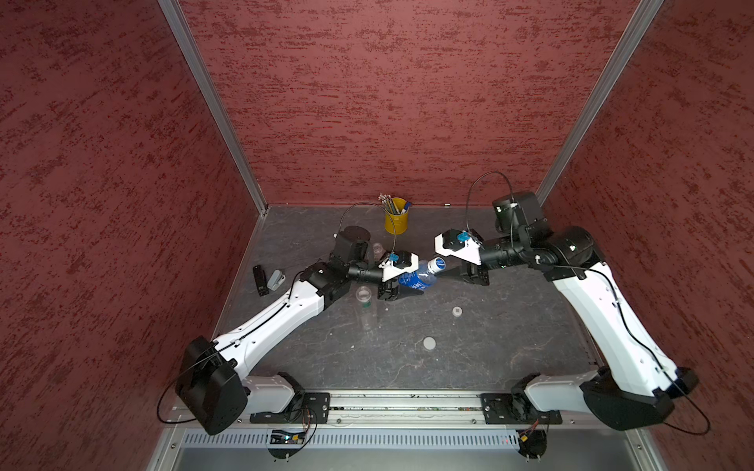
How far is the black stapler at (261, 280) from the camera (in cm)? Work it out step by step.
Edge pixels: (257, 265), (265, 296)
Actual span ≈ 11.2 cm
Apparent span = sqrt((265 - 257)^2 + (296 - 265)^2) = 32 px
Focal length ≈ 280 px
Distance from the camera = focal length * actual span / apparent span = 280 * 11.2 / 32 = 98.0 cm
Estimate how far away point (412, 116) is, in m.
0.94
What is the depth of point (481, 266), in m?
0.53
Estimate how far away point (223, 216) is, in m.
0.98
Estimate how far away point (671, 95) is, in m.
0.67
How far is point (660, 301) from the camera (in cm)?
70.1
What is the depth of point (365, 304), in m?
0.76
